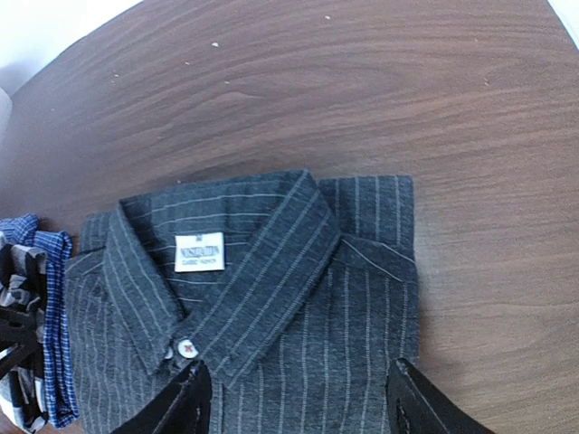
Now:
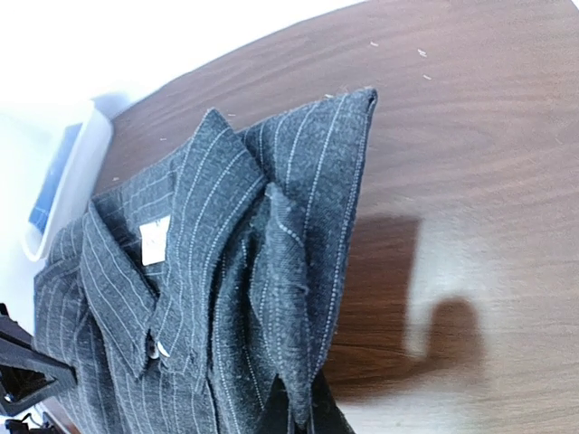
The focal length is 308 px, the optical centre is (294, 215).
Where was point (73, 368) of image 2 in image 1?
moved
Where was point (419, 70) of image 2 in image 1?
[319, 11]
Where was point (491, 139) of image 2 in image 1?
[402, 81]
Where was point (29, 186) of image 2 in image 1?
out of view
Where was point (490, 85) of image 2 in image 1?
[404, 24]
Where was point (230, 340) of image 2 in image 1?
moved
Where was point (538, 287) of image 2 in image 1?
[467, 258]
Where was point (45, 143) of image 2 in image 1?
out of view
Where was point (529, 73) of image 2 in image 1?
[452, 14]
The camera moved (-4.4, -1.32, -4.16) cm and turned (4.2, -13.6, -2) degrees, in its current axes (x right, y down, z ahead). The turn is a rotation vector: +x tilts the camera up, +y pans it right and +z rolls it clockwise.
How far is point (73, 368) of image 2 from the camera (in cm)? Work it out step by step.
Match in image 1: it moved, so can't triangulate
Depth by eye ≈ 14.9 cm
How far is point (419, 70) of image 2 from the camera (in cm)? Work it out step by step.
Match in image 1: (319, 11)
Lens distortion: too large to triangulate
Depth by eye ≈ 26.9 cm
